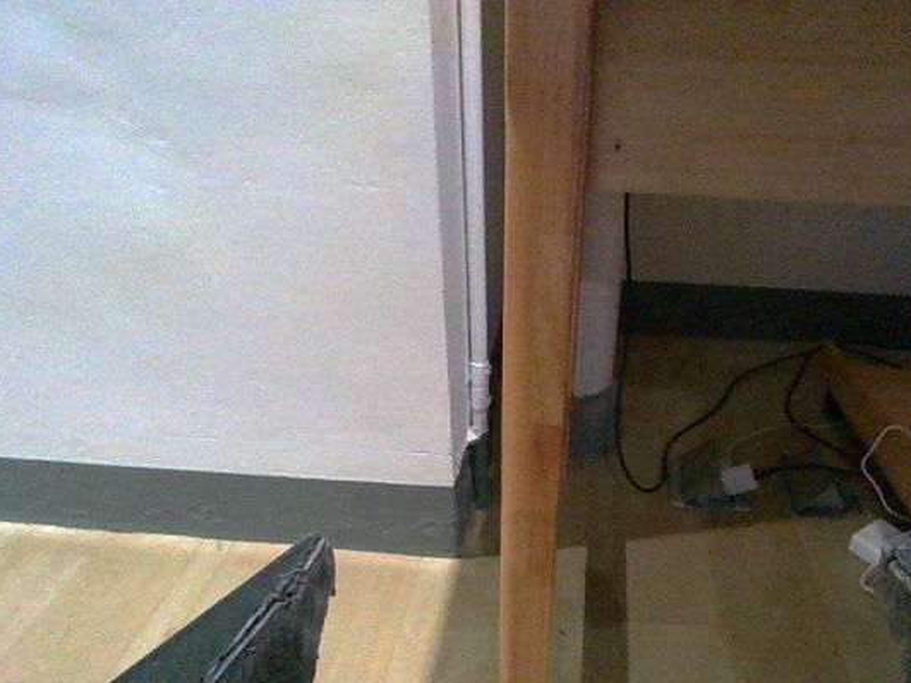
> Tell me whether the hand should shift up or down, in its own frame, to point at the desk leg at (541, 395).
Down.
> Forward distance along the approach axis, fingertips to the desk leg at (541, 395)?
28.9 centimetres.
